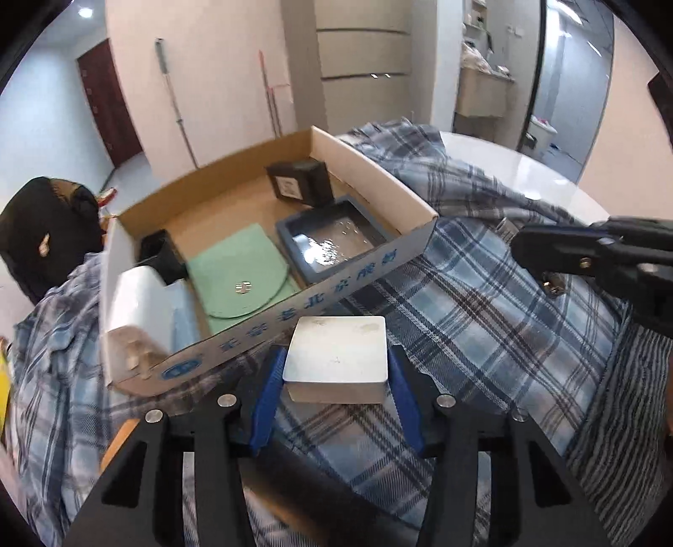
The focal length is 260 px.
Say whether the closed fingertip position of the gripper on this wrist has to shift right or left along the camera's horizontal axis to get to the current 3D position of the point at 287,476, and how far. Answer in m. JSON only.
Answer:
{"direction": "left", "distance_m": 0.024}

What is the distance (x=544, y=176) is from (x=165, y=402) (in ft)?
1.823

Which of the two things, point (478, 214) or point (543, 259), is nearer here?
point (543, 259)

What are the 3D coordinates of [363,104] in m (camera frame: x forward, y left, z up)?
(1.056, -0.136, 0.893)

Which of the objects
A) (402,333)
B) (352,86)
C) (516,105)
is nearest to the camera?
(402,333)

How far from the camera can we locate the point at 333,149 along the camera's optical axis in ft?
0.774

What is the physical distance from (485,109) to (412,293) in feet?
7.054

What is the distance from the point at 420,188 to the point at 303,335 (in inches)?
6.62

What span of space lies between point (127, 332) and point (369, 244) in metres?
0.171

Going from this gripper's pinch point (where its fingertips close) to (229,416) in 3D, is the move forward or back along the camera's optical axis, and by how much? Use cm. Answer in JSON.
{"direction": "back", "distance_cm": 6.2}

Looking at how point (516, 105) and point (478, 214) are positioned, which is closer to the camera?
point (478, 214)

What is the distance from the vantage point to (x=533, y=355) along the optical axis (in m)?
0.137

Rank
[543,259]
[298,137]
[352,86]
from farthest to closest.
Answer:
[352,86]
[298,137]
[543,259]

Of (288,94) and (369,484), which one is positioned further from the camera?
(288,94)

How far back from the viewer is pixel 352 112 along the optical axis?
107.0 cm

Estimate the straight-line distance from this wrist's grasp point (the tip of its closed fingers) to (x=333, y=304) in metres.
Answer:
0.049

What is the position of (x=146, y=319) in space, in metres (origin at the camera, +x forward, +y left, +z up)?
(0.105, 0.096, -0.018)

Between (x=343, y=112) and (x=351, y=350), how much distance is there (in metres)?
1.271

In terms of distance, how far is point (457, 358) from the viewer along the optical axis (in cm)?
14.5

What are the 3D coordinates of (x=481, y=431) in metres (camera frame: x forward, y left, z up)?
(0.062, -0.046, -0.046)

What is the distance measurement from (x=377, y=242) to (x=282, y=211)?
0.309 ft

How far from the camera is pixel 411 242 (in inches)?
6.69

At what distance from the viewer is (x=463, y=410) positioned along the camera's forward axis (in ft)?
0.227

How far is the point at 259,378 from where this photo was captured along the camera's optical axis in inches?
3.62

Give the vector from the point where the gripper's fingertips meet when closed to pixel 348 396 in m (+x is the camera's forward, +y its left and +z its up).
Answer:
(-0.011, -0.006, -0.020)

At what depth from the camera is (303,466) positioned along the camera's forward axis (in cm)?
11.0

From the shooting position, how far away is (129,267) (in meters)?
0.187
